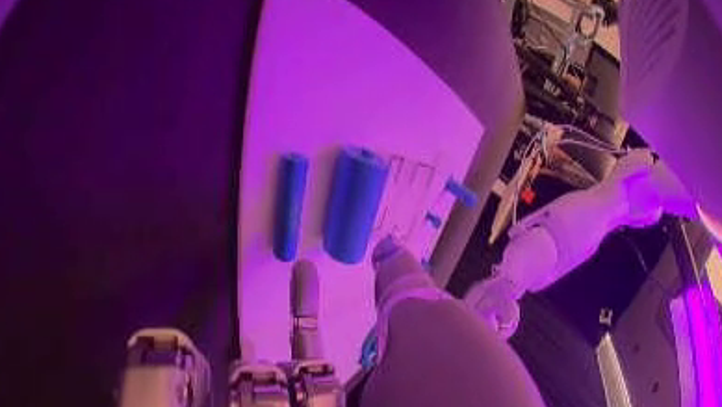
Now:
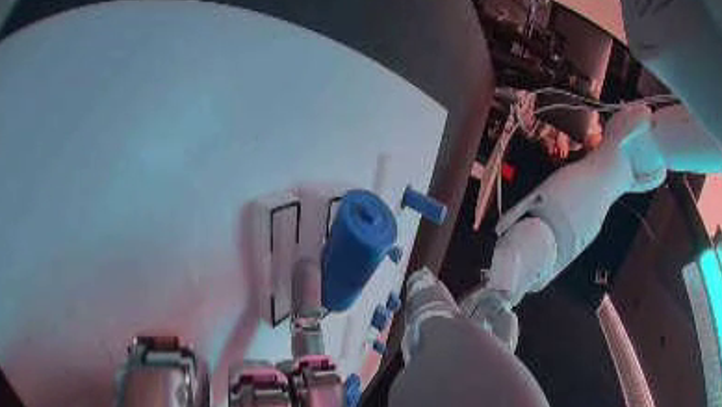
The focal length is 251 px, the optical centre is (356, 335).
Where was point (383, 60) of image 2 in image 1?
[450, 84]
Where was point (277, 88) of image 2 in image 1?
[400, 87]
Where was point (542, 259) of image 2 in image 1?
[545, 264]
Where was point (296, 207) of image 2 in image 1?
[397, 158]
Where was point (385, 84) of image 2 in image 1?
[448, 100]
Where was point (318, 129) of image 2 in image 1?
[411, 117]
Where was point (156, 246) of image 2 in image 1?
[333, 143]
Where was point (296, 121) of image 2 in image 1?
[403, 109]
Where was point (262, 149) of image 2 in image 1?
[387, 118]
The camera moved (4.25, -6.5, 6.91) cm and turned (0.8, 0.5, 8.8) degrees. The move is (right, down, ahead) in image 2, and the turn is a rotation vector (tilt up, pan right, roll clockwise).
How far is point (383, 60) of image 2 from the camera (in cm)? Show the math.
In image 1: (450, 84)
Lens distortion: too large to triangulate
Depth ≈ 12.7 cm
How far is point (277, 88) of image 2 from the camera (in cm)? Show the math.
In image 1: (400, 87)
Lens distortion: too large to triangulate
Depth ≈ 8.4 cm
